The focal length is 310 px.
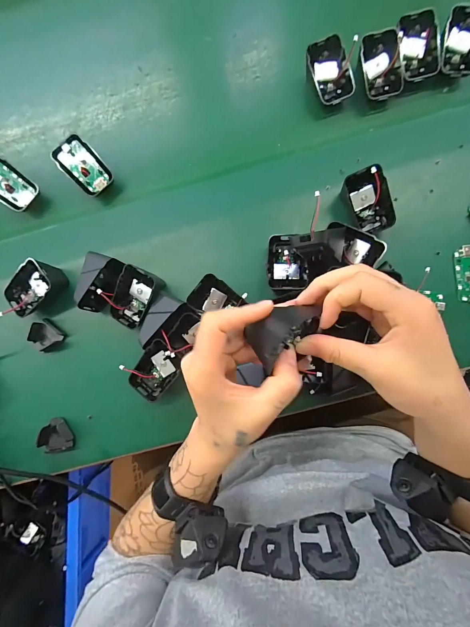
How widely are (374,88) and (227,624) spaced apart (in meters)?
0.540

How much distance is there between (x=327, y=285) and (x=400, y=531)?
0.196 meters

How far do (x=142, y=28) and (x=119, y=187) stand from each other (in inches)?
9.56

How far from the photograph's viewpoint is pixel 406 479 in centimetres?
25.6

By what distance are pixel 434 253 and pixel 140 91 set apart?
1.426 ft

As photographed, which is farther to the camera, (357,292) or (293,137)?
(293,137)

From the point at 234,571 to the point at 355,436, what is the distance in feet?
0.859

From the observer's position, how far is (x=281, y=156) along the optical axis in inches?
15.47

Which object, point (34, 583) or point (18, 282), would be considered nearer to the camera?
point (18, 282)

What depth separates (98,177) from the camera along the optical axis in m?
0.385

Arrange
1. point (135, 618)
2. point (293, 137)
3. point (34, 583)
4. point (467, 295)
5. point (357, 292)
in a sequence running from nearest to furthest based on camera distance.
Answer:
point (357, 292), point (135, 618), point (467, 295), point (293, 137), point (34, 583)

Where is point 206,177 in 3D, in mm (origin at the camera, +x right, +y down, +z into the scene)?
(-37, -175, 395)

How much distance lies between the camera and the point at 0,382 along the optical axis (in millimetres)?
385

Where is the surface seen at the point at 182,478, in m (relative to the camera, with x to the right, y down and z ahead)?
(-0.046, 0.147, 0.272)

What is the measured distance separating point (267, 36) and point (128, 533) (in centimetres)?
62.0

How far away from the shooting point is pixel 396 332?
20.4cm

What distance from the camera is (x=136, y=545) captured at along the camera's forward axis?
0.299 m

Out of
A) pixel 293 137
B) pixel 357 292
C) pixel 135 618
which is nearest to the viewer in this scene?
pixel 357 292

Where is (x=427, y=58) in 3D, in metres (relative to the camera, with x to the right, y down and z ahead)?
(0.232, -0.307, 0.370)

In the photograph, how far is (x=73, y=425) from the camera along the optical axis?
1.219 ft

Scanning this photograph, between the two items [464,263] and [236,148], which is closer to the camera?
[464,263]

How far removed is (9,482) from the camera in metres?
0.371

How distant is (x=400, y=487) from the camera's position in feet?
0.845
